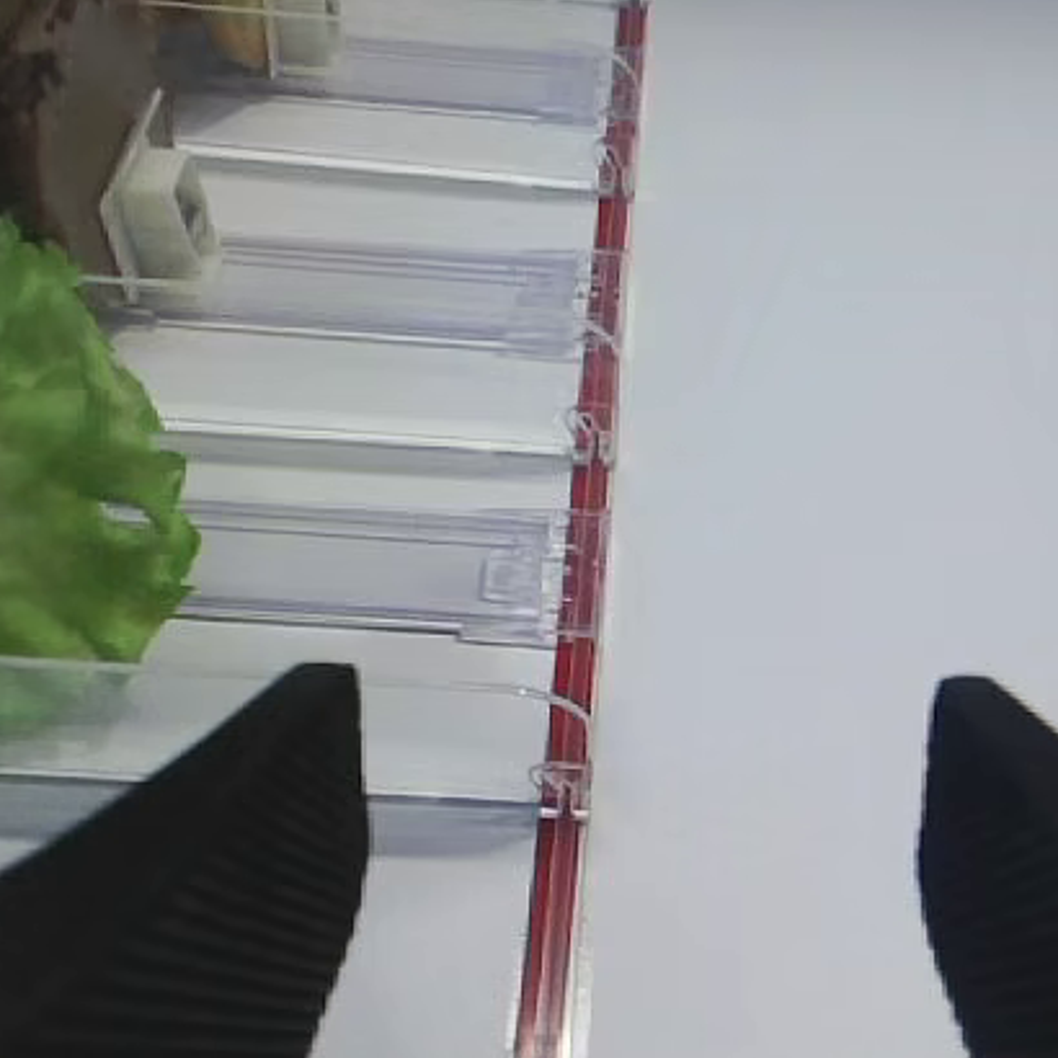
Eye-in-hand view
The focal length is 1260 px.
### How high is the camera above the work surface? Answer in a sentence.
The camera is at 288 mm.

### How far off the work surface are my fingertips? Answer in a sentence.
The drop is 175 mm.

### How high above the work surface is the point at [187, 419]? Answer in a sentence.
Its height is 0 mm.

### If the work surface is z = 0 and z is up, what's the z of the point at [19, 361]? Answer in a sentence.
It's 81 mm up.

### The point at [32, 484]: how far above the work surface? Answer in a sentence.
It's 61 mm up.

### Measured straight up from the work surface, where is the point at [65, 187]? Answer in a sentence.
It's 57 mm up.

